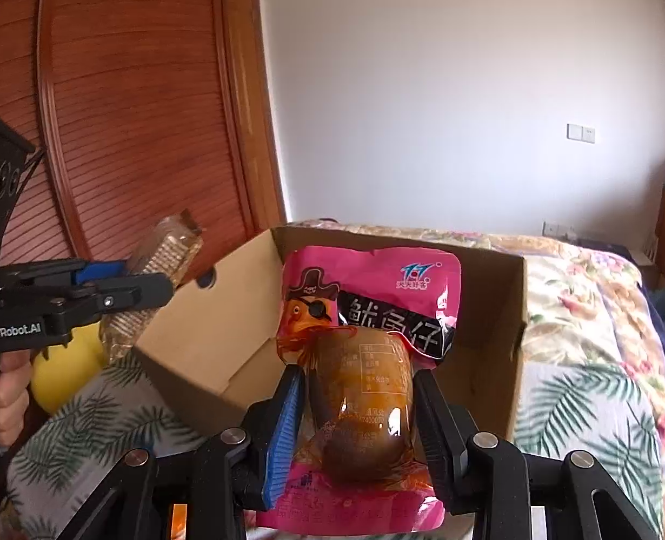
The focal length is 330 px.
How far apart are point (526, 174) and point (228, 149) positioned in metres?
1.535

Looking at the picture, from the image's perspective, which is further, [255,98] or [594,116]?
[255,98]

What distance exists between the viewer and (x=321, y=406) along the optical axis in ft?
0.330

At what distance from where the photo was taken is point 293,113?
2060mm

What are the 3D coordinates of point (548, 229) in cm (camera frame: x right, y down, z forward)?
(126.4, -25.9, 165.9)

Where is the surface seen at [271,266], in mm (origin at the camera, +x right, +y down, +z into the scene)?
(-77, -5, 417)

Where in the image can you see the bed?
(599,362)

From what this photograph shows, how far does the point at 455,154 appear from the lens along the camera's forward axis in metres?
1.734

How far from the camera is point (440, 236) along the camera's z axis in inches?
47.69

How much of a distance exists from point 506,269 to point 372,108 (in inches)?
71.23

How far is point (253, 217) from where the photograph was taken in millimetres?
1342

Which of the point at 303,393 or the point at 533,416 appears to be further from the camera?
the point at 533,416

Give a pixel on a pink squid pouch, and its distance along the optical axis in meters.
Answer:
(367, 330), 0.115 meters

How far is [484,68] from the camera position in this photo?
141.4 centimetres

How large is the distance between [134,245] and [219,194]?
0.396 m

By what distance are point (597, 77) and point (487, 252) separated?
1.789 meters

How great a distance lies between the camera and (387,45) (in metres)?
1.580

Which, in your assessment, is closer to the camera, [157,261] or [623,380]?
[157,261]

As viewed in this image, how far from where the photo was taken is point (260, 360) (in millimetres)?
381
